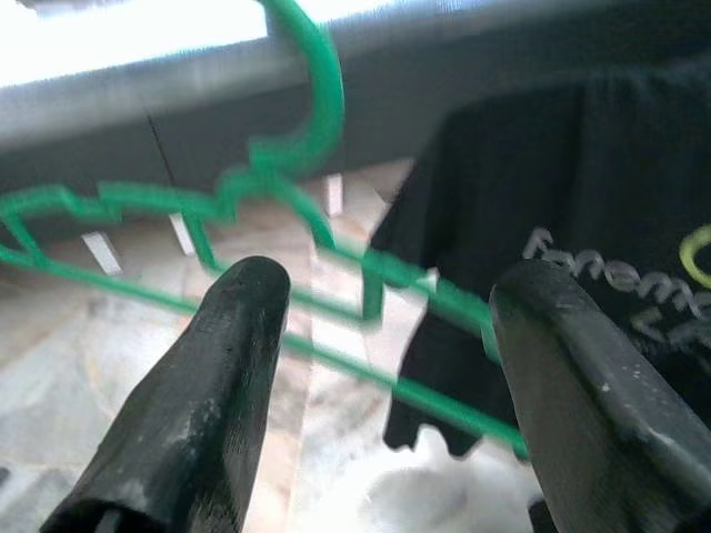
Estimate the camera's range to point column 373, row 41.
=> 0.835 metres
Please tell me the depth of point column 413, row 189 as seen from the camera.
=> 0.396 metres
Which one's nearer, point column 102, row 335 or point column 244, row 491?
=> point column 244, row 491
Compute the depth of point column 638, row 376 in camera coordinates.
=> 0.062 metres
what is distance of point column 444, row 126 to the camera
=> 0.359 metres
Camera-to-point column 261, row 287 range?
=> 0.086 metres
In three-dimensional space, how far apart are point column 444, row 126 and point column 373, row 41?
=> 0.571 metres
Point column 638, row 376 from point column 413, row 189, distance?
=> 0.345 metres
